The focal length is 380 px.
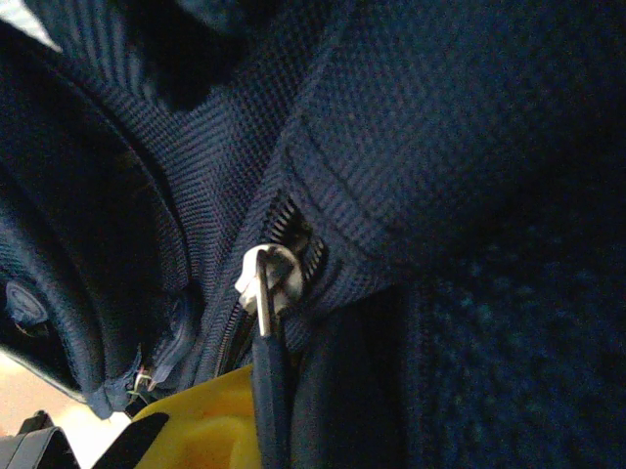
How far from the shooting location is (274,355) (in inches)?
2.68

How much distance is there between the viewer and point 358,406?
0.061m

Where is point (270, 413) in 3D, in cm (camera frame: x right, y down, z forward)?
(-0.6, 2.9, 6.2)

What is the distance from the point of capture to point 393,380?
68mm

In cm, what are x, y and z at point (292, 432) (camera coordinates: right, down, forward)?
(-0.3, 3.1, 5.9)

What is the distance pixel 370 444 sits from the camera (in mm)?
56

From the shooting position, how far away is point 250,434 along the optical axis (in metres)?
0.061

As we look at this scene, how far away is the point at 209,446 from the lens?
0.197 ft

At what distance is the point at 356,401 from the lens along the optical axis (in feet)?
0.204

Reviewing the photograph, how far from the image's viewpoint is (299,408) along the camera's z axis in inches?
2.42

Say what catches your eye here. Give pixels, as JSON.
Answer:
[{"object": "silver slider", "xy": [269, 278]}]
